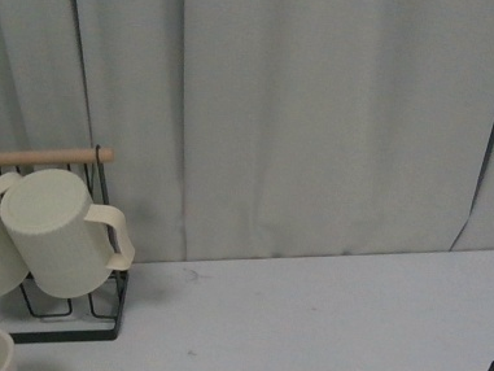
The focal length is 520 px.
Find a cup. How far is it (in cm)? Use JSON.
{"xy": [53, 221], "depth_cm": 42.3}
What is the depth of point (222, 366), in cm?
49.2
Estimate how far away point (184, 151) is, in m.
0.556
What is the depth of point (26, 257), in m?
0.452
